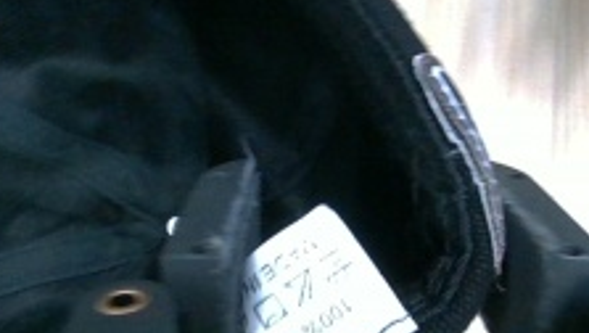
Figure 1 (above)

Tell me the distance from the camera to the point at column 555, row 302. Approximately 71 mm.
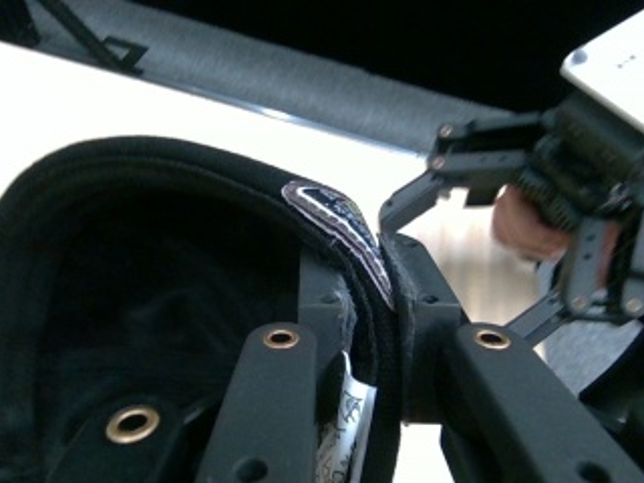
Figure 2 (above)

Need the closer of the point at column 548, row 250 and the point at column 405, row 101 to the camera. The point at column 548, row 250.
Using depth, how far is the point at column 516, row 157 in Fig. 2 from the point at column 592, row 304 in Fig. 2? Approximately 85 mm.
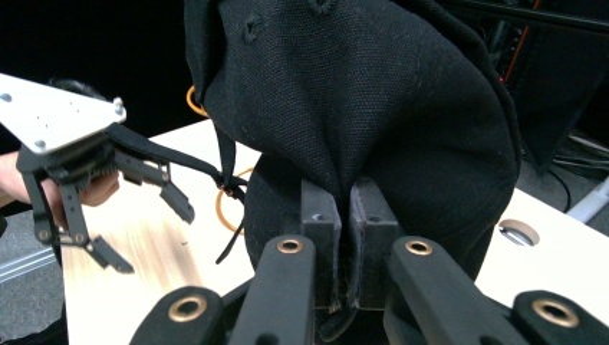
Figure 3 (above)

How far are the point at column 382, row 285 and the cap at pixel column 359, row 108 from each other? Approximately 47 mm.
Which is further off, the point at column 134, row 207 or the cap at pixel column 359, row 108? The point at column 134, row 207.
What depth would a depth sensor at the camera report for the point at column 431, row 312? Approximately 53 mm.
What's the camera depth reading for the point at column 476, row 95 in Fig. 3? Approximately 94 mm.
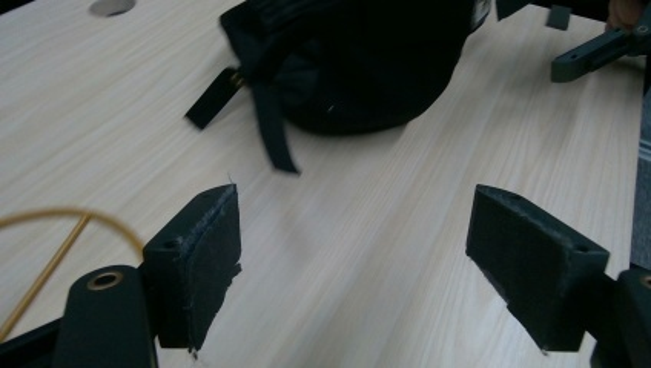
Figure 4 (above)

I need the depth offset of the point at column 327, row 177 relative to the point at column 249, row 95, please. Approximately -47 mm.
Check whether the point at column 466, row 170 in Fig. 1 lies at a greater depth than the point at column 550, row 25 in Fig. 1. No.
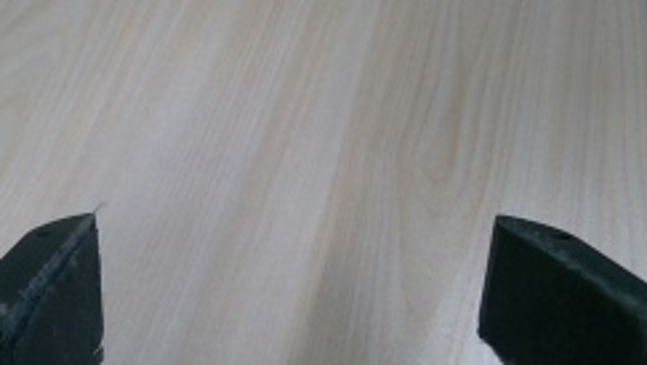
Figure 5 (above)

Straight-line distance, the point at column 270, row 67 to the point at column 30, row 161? Approximately 99 mm.
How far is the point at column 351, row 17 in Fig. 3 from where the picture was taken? Approximately 83 mm.
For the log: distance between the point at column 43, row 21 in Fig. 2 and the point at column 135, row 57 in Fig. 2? Approximately 352 mm.
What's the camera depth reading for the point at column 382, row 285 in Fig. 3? Approximately 79 mm.
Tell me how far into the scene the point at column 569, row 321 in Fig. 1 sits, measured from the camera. Approximately 72 mm.
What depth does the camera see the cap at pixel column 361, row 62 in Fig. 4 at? Approximately 191 mm.
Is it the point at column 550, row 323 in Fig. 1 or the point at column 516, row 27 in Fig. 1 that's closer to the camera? The point at column 550, row 323 in Fig. 1.
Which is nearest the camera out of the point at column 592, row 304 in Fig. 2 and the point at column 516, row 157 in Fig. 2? The point at column 592, row 304 in Fig. 2.
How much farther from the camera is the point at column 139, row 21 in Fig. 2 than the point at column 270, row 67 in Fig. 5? 1177 mm.
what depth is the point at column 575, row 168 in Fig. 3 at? Approximately 1596 mm.
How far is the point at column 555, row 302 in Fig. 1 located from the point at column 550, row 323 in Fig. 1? Approximately 3 mm.
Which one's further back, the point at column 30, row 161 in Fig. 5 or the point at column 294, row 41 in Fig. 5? The point at column 294, row 41 in Fig. 5.
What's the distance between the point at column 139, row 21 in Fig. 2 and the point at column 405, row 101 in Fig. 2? Approximately 901 mm.
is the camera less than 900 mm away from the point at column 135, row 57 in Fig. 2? No.
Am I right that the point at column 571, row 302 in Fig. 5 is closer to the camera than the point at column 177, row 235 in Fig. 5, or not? Yes.
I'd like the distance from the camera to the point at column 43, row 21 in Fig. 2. Approximately 1364 mm.
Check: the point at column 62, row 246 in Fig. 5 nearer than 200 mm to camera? Yes.
